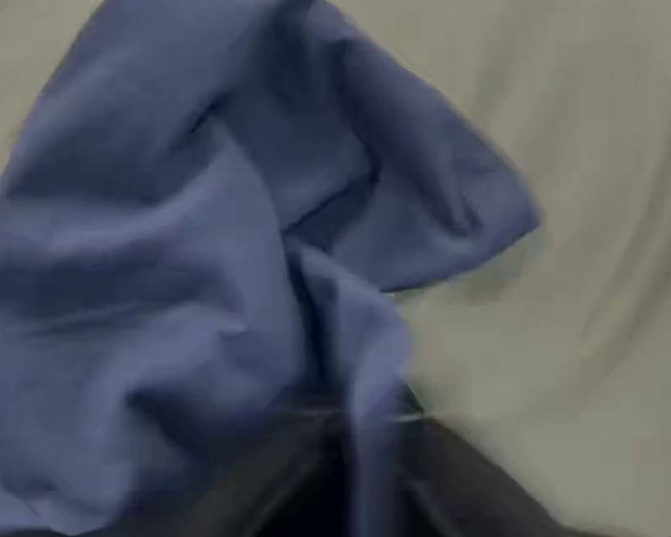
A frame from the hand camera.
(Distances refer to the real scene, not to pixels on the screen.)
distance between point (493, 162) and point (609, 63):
11 cm
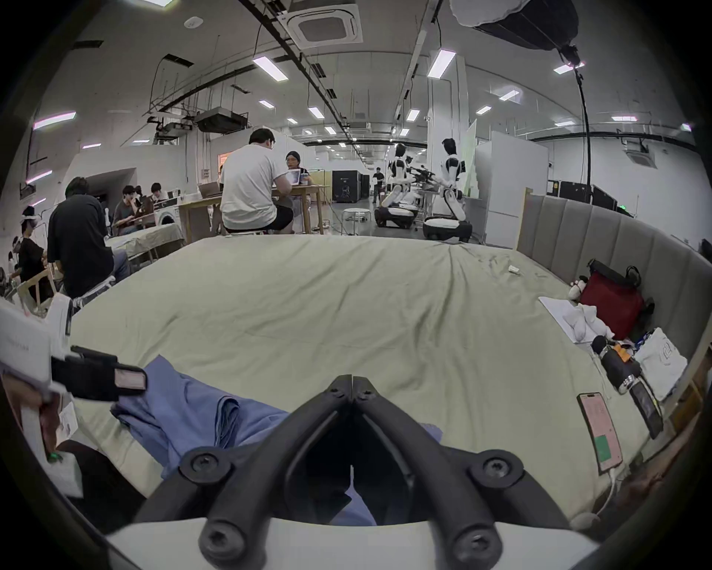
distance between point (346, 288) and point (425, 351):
27 cm
